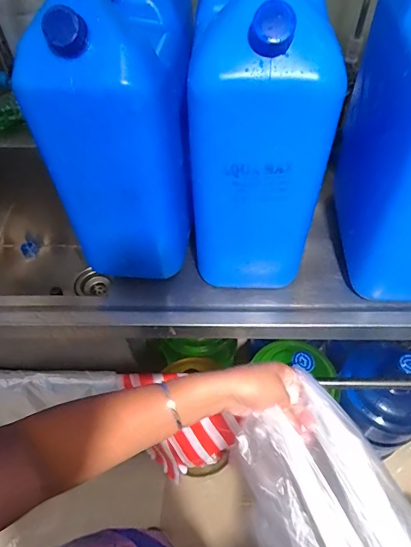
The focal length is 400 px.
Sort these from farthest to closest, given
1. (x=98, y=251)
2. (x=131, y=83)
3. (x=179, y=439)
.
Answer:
(x=179, y=439) → (x=98, y=251) → (x=131, y=83)

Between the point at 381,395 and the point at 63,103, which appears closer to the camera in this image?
the point at 63,103

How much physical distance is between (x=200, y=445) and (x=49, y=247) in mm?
786

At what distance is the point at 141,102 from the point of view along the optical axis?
459 mm

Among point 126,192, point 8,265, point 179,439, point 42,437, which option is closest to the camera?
point 42,437

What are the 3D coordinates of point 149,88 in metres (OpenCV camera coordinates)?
(-0.063, -0.208, 0.445)

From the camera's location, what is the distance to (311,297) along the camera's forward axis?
0.68 m

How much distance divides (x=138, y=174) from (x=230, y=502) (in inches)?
49.84

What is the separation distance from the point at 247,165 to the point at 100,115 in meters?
0.18

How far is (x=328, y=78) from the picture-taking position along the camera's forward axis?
389mm

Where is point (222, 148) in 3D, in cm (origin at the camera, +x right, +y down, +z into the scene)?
(2.0, -14.3, 45.2)

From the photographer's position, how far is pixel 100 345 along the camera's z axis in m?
0.85

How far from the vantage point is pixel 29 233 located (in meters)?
1.44

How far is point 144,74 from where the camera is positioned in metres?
0.43

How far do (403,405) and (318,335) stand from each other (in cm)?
56.3

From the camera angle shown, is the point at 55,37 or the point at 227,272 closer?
the point at 55,37

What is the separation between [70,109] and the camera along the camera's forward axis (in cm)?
45.0

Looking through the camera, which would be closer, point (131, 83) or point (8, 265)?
point (131, 83)

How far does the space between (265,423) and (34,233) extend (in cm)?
125.4

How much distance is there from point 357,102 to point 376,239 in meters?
0.22

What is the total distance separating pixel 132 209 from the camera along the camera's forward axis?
0.62 metres

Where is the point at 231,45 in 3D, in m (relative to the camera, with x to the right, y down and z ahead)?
(0.025, -0.218, 0.379)

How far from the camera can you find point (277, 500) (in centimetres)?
46.4
